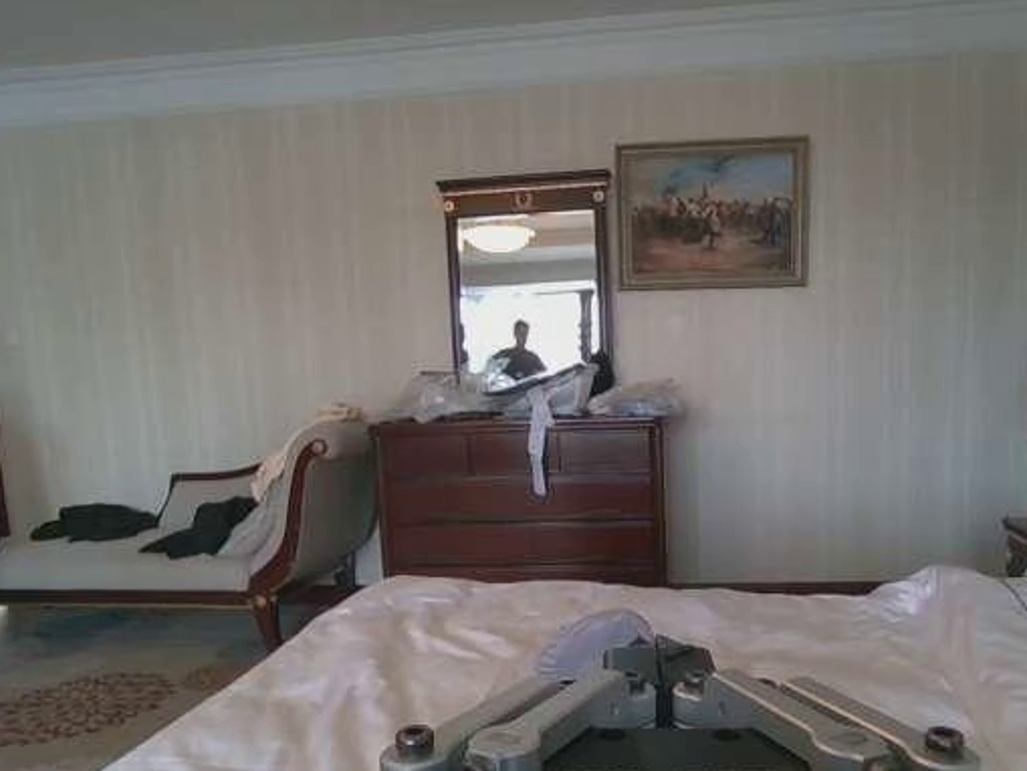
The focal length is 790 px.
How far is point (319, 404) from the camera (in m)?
3.71
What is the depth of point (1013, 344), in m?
3.32
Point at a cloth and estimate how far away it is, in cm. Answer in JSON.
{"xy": [93, 521], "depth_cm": 365.0}
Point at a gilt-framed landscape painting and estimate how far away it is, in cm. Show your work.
Position in the image: (709, 210)
Opposite edges: (619, 216), (805, 211)
Size in pixels = sqrt((805 - 619)^2 + (216 - 211)^2) = 186 px
True size ≈ 79.0 cm
Distance from the camera = focal length * true size / size in pixels = 790 * 79.0 / 186 = 335.5 cm
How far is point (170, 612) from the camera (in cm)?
368.4
